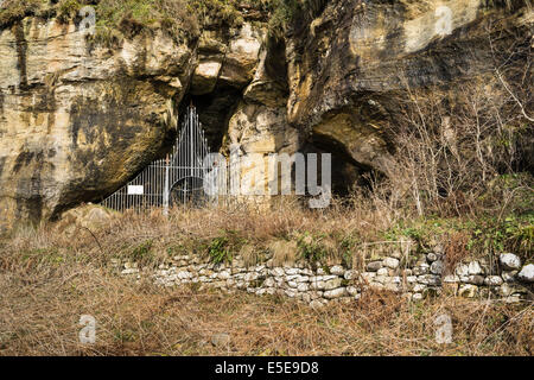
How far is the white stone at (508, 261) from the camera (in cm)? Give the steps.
Edge pixels: (499, 261), (521, 261)
True size: about 28.4 cm
Size in the image = 521 - 499 = 22 px
Focal length: about 370 px
Depth = focal length * true size / size in the image = 370 * 28.4 / 22 = 477.6 cm
